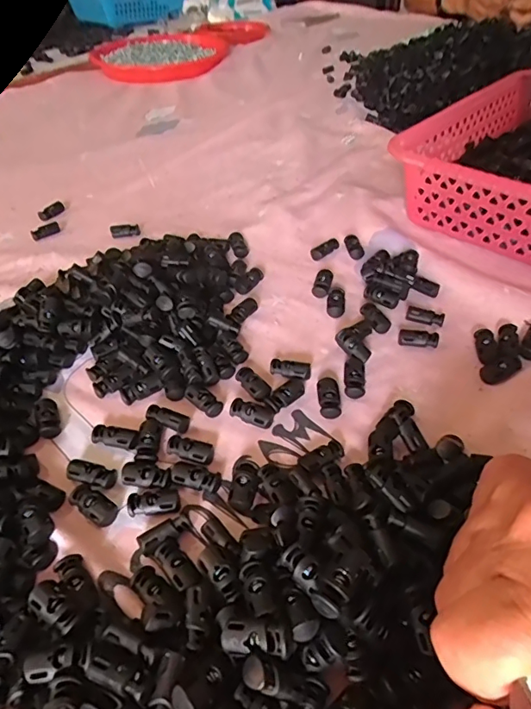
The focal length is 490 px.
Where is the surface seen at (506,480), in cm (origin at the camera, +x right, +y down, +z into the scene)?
(8.8, 4.6, 18.0)

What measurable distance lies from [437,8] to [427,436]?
115.2cm

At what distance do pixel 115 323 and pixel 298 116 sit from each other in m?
0.471

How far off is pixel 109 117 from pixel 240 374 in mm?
558

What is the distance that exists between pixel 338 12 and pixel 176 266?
3.590ft

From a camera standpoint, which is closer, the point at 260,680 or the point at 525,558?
the point at 525,558

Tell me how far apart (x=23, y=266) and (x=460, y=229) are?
1.287 feet

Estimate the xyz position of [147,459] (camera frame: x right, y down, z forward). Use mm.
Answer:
(-69, 61, 287)

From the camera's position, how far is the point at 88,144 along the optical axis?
0.648 m

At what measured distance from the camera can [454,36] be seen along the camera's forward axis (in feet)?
2.137

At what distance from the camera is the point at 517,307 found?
1.191 feet

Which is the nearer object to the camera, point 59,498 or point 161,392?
point 59,498

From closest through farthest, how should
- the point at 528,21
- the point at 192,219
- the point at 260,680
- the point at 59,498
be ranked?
the point at 260,680, the point at 59,498, the point at 192,219, the point at 528,21

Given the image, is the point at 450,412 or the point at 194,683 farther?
the point at 450,412

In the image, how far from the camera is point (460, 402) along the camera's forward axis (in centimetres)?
31.7

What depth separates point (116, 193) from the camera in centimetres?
54.5

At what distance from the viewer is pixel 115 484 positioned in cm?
28.3

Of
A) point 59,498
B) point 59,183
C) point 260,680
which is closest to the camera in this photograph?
point 260,680

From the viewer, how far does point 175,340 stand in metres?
0.348

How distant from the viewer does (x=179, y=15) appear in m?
1.100

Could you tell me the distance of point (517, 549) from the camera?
0.521 ft

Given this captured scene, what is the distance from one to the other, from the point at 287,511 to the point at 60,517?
0.125 meters

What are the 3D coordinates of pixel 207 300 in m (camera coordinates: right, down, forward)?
(-0.045, -0.042, 0.383)
